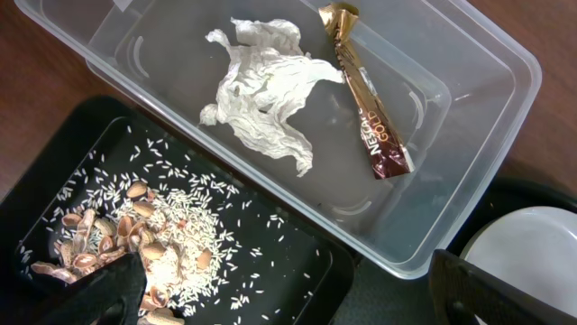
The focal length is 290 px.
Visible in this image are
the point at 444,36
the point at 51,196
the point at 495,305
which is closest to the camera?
the point at 495,305

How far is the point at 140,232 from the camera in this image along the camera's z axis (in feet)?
0.858

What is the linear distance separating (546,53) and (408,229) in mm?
290

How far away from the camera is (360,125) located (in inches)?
11.62

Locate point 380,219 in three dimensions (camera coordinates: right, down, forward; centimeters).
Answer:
(8.9, 5.5, 28.7)

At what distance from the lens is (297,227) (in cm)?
28.4

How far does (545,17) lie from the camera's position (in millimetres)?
336

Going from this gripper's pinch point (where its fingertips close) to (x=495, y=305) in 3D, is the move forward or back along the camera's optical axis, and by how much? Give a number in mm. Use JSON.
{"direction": "back", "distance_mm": 29}

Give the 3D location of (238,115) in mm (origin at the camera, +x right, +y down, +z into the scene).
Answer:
(-44, -42, 252)

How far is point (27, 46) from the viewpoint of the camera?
0.266m

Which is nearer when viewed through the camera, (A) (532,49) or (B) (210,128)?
(B) (210,128)

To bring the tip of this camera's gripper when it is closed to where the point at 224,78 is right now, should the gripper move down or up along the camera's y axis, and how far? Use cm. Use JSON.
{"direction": "up", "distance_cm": 10.3}

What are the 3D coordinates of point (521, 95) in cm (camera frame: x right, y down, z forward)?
(16.8, -4.9, 20.9)

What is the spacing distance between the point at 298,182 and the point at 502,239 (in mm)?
226

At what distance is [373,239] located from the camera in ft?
0.901

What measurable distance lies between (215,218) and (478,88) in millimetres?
263

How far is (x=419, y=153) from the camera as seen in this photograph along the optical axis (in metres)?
0.300

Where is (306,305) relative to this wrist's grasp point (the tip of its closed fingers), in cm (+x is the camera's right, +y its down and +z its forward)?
(1.8, 10.3, 18.6)

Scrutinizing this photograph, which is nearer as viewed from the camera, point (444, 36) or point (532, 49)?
point (444, 36)

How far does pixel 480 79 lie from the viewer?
9.74 inches

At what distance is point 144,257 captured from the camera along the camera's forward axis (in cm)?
25.7

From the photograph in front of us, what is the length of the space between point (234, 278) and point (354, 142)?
0.574 feet

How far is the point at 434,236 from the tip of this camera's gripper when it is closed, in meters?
0.143

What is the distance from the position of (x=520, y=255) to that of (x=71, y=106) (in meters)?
0.473

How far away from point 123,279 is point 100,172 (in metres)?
0.222

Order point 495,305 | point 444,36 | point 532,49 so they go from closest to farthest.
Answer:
point 495,305
point 444,36
point 532,49

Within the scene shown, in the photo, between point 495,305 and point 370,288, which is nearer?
point 495,305
